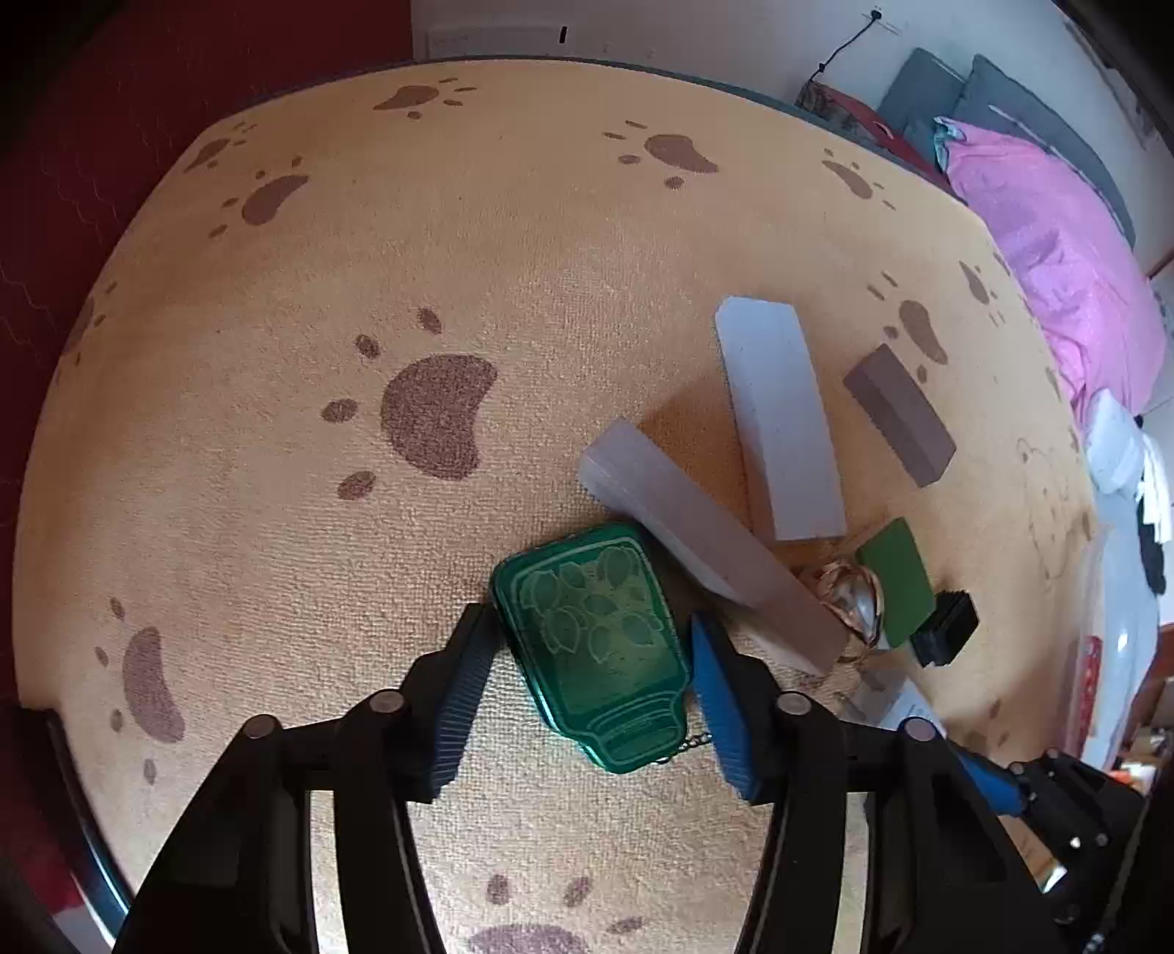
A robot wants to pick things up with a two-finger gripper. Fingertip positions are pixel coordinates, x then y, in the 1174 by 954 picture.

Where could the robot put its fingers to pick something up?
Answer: [[707, 416], [829, 420]]

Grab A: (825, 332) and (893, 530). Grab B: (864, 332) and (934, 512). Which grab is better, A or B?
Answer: B

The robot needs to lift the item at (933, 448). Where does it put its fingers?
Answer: [[872, 463], [919, 381]]

